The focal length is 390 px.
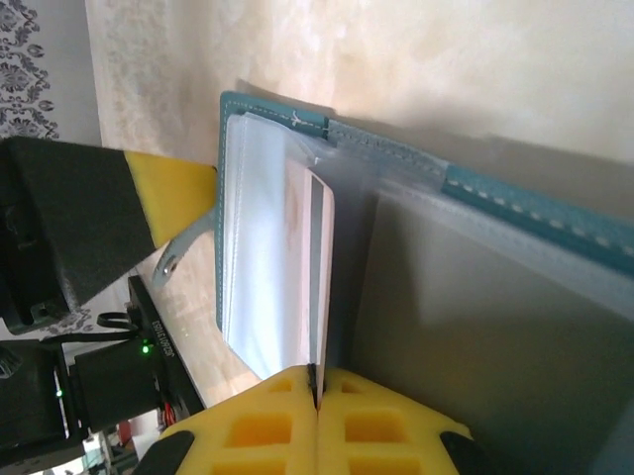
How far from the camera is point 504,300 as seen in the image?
6.9cm

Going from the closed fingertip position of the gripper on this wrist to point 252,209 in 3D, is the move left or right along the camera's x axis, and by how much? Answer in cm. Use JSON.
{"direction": "left", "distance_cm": 2.2}

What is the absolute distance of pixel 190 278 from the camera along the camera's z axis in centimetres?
23.7

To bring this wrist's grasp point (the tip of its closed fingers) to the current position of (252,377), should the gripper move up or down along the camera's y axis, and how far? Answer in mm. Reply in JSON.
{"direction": "down", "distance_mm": 29}

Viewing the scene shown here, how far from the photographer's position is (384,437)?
71mm

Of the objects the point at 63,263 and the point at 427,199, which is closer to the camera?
the point at 427,199

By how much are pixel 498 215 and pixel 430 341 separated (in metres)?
0.03

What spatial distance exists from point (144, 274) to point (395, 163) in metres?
0.33

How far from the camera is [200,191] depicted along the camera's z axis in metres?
0.15

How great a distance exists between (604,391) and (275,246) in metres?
0.09

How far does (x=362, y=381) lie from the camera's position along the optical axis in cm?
8.1

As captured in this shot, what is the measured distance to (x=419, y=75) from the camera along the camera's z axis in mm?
78

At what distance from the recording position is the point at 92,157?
0.13 m

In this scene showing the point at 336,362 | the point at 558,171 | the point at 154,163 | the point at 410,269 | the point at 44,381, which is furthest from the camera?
the point at 44,381

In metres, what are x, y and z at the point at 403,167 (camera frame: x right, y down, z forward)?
(0.018, -0.016, 0.083)

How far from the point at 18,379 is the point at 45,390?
0.02 meters

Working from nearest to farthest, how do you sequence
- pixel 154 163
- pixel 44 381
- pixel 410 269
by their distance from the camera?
pixel 410 269
pixel 154 163
pixel 44 381

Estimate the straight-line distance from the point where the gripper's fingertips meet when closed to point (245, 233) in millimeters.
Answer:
63

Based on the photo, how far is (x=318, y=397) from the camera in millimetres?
75

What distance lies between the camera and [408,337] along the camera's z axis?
90 millimetres

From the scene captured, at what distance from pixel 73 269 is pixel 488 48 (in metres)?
0.13

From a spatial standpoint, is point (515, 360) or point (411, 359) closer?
point (515, 360)

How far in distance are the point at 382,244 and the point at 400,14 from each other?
4.9 cm

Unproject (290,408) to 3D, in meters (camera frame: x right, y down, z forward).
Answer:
(-0.005, 0.030, 0.070)

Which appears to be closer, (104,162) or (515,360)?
(515,360)

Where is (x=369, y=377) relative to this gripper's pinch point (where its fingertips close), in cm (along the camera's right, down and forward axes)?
(1.3, 0.1, 1.1)

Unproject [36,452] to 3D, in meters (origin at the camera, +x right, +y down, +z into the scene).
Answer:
(-0.182, 0.137, 0.249)
